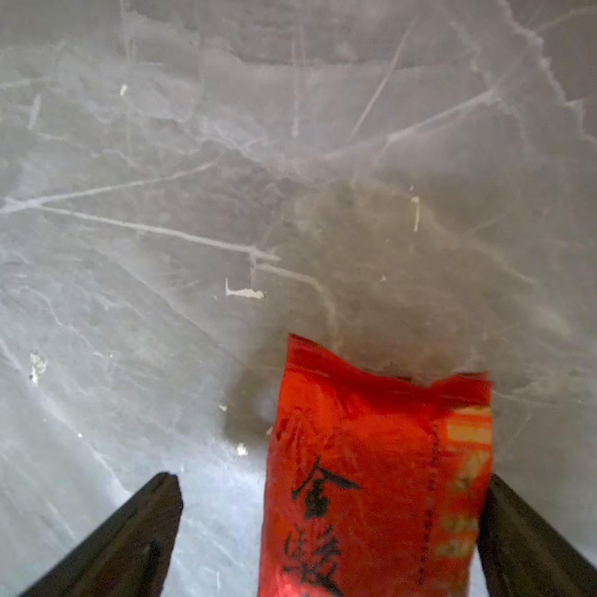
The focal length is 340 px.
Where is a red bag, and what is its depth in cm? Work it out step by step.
Pixel: (380, 446)
Edges: (268, 464), (482, 504)
Size in pixels = √((482 − 268)² + (504 − 464)²) = 218 px
Actual size ≈ 5.4 cm
Depth = focal length × actual size ÷ size in pixels = 340 × 5.4 ÷ 218 = 8.4 cm
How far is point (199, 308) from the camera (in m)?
0.110
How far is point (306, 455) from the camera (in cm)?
8.4
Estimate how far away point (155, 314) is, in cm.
11.3
